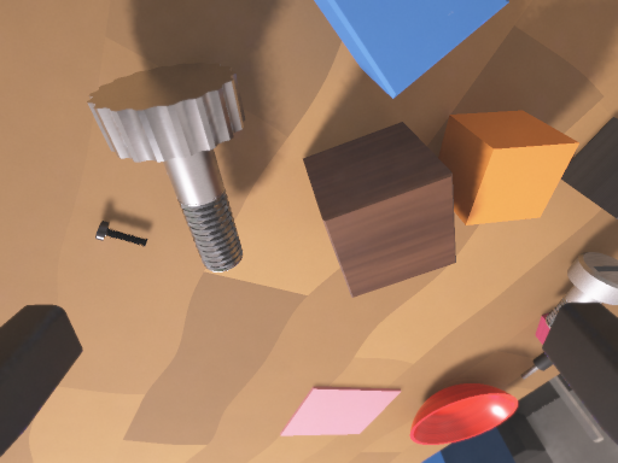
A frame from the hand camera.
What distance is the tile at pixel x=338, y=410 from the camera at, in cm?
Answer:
27.8 cm
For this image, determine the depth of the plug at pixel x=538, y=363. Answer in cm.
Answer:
27.6 cm
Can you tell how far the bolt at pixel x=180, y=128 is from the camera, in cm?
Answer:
8.3 cm
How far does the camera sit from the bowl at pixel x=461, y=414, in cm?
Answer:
31.7 cm
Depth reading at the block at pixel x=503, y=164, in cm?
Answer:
11.6 cm
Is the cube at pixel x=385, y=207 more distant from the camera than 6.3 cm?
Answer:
yes
